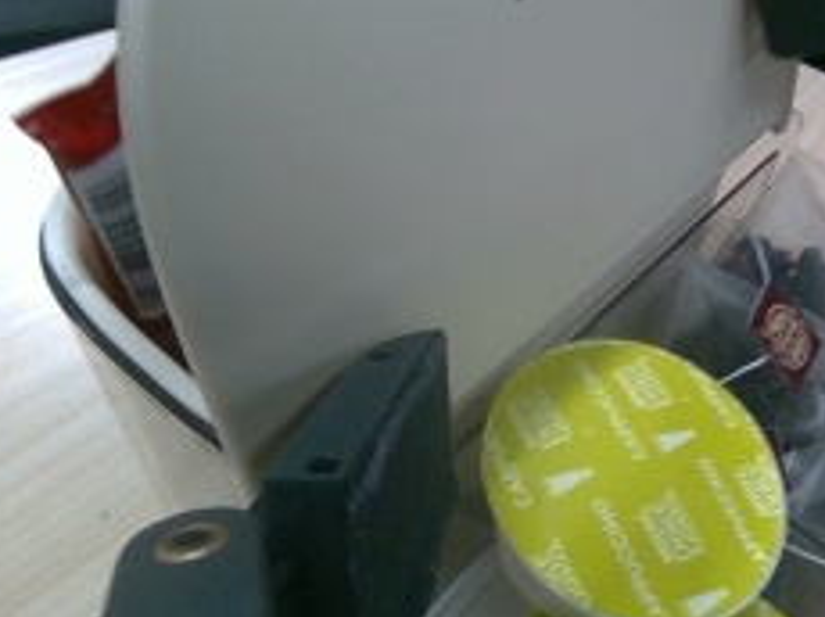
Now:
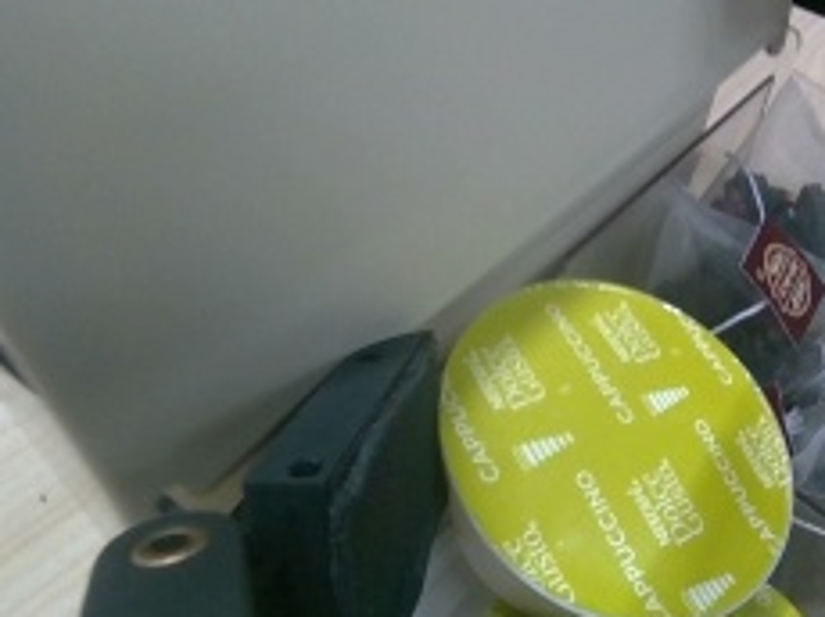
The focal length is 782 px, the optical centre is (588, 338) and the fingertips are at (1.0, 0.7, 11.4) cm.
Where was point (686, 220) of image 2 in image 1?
[699, 283]
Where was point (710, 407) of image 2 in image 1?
[714, 447]
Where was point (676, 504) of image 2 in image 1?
[679, 527]
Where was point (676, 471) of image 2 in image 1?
[680, 500]
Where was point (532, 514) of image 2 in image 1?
[557, 534]
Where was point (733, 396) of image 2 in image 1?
[735, 437]
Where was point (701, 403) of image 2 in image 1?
[706, 443]
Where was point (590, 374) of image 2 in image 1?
[609, 419]
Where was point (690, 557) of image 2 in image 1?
[690, 573]
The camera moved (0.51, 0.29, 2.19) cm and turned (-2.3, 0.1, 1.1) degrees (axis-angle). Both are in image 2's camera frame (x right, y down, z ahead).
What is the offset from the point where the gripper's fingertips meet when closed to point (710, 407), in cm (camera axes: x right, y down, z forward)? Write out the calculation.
Same point in image 1: (714, 447)
Lens distortion: small
With the camera's turn undone = (714, 447) rotated by (2.3, -0.1, -1.1) degrees = (714, 413)
Disparity in y = 413 − 407 = 6 px, too small to triangulate
Depth by eye ≈ 11.7 cm
Right of the camera = (x − centre x) × depth ÷ focal length = (710 − 588) × 11.7 ÷ 782 = 1.8 cm
Down from the camera = (y − centre y) × depth ÷ focal length = (407 − 338) × 11.7 ÷ 782 = 1.0 cm
Offset = (right, down, depth) − fingertips = (1.8, 1.0, 11.7) − (1.0, 0.7, 11.4) = (0.8, 0.3, 0.3) cm
Between the fingers? yes
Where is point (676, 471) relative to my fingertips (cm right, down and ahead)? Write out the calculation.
Same point in image 1: (680, 500)
Lens distortion: small
With the camera's turn undone = (680, 500) rotated by (2.3, -0.1, -1.1) degrees = (681, 466)
Disparity in x = 681 − 676 = 5 px, too small to triangulate
Depth by eye ≈ 11.0 cm
Right of the camera = (x − centre x) × depth ÷ focal length = (676 − 588) × 11.0 ÷ 782 = 1.2 cm
Down from the camera = (y − centre y) × depth ÷ focal length = (471 − 338) × 11.0 ÷ 782 = 1.9 cm
Offset = (right, down, depth) − fingertips = (1.2, 1.9, 11.0) − (1.0, 0.7, 11.4) = (0.2, 1.2, -0.4) cm
Between the fingers? yes
